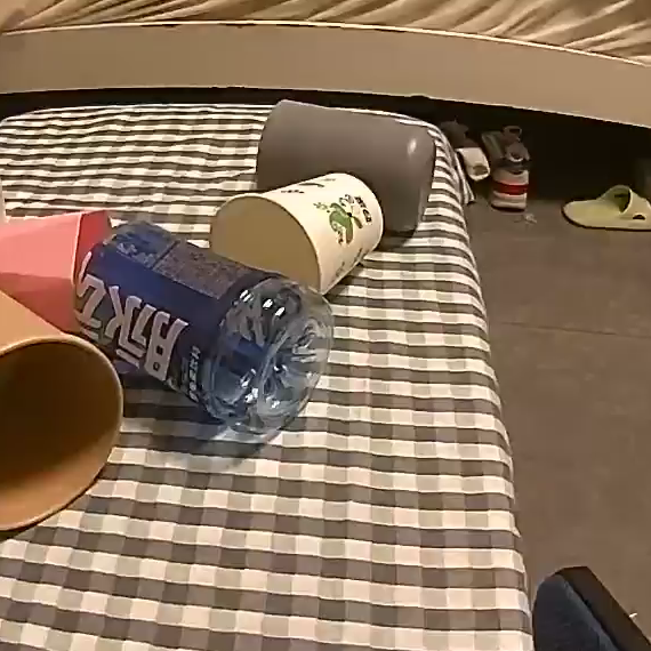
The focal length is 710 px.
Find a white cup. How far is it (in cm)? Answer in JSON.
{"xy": [311, 231], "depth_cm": 33.2}
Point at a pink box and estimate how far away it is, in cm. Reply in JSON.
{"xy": [31, 262], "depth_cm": 33.6}
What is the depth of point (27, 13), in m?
1.252
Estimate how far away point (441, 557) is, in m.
0.267
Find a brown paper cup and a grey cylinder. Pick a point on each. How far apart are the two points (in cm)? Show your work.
Brown paper cup: at (13, 406), depth ≈ 32.9 cm
Grey cylinder: at (304, 138), depth ≈ 41.1 cm
Gap in the image plane ≈ 21.6 cm
Depth gap = 41.1 − 32.9 = 8.2 cm
Total distance = √(gap in the image plane² + depth gap²) = √(21.6² + 8.2²) = 23.1 cm
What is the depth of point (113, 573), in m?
0.269
